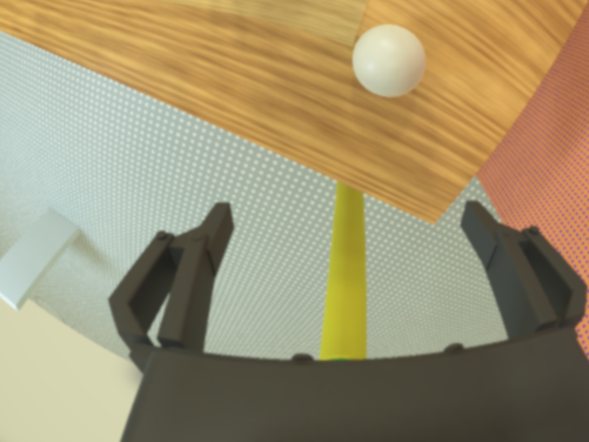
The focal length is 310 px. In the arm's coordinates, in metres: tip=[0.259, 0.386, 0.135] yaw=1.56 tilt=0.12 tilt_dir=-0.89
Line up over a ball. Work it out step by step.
Ball: pixel (389, 60)
Spot straight below the gripper: (352, 99)
Offset right in the image ≈ 0.024 m
Offset up in the image ≈ 0.047 m
Image right, in the arm's axes = (cos(yaw), sin(yaw)) = (cos(1.56), sin(1.56)) = (0.011, 1.000)
Image up, in the arm's axes = (-sin(yaw), cos(yaw)) = (-1.000, 0.011)
Move = offset right × image right + offset up × image up = 0.024 × (0.011, 1.000) + 0.047 × (-1.000, 0.011) = (-0.047, 0.025) m
Target = tip + move = (0.259, 0.386) + (-0.047, 0.025) = (0.212, 0.411) m
Length of the move = √((-0.047)² + 0.025²) = 0.053 m
Lined up already (within 0.02 m)? 0.053 ≥ 0.02, so no
